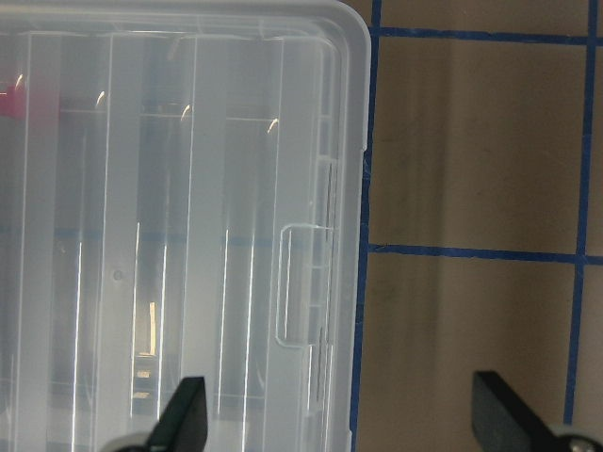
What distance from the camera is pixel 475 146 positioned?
1.572ft

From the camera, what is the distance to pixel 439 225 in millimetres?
482

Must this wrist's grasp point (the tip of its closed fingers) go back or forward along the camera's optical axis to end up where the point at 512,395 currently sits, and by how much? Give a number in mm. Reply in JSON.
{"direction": "back", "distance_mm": 34}

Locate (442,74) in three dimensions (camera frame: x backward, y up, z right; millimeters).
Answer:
(-478, 165, 151)

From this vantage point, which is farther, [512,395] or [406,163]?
[406,163]

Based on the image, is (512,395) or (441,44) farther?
(441,44)

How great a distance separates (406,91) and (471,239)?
177mm

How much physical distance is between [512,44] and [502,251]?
22.6 centimetres

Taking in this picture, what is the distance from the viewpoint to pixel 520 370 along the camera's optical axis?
48.3cm

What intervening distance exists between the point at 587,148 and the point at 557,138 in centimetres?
3.4

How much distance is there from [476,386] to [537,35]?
46.7 centimetres

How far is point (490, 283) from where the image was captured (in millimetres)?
482

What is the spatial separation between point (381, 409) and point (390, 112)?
1.078ft

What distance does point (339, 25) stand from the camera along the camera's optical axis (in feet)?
1.078

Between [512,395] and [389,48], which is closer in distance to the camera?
[512,395]

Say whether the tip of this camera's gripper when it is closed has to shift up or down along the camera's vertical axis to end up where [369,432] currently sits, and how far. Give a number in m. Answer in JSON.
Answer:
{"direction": "down", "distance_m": 0.173}

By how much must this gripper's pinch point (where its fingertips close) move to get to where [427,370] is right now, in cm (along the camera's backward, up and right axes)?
(-32.6, -10.3, 12.5)

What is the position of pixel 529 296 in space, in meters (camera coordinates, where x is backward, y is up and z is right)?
(-0.481, -0.077, 0.249)

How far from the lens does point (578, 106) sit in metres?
0.475

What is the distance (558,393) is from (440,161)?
288 millimetres

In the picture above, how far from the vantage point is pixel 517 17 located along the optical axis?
475 mm

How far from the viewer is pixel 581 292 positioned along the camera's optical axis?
0.479 m

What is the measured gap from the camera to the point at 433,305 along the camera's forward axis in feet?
1.588

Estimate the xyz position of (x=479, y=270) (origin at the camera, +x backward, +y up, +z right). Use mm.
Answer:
(-482, -49, 193)

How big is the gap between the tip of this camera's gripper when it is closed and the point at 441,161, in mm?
372
